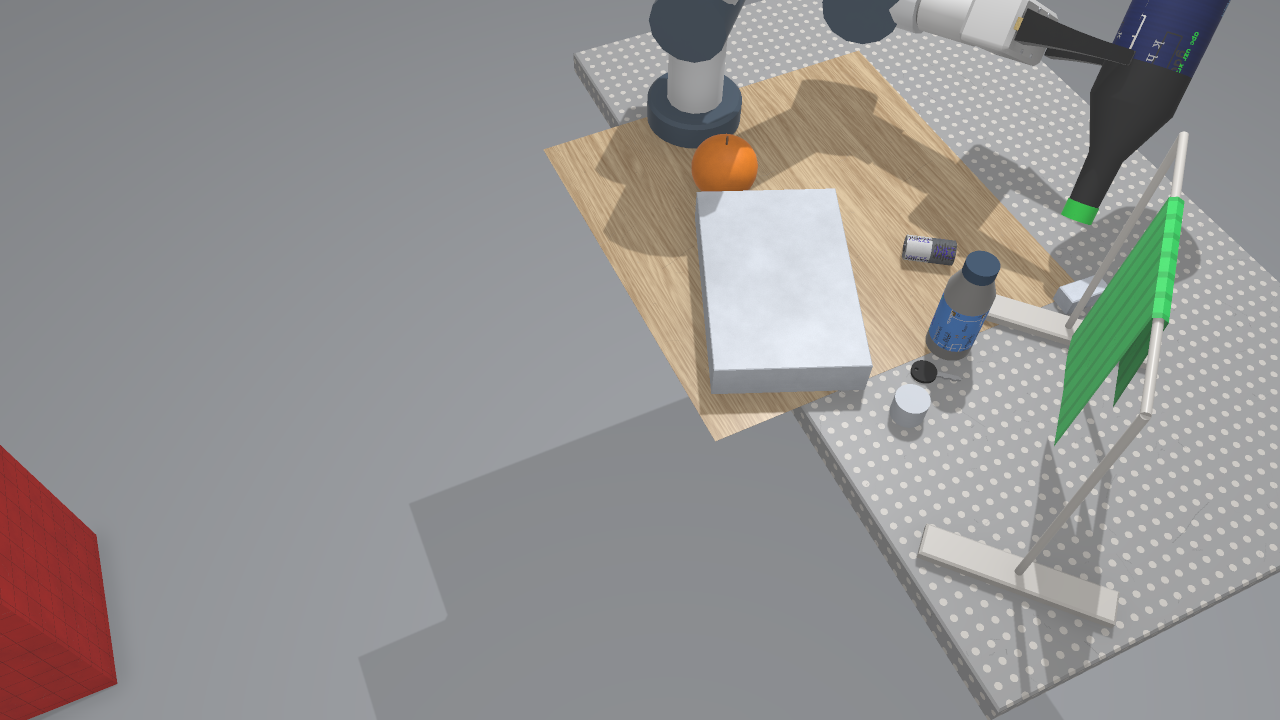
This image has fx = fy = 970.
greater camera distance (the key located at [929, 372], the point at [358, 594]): the point at [358, 594]
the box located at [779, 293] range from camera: 93.5cm
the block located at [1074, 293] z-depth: 96.1cm
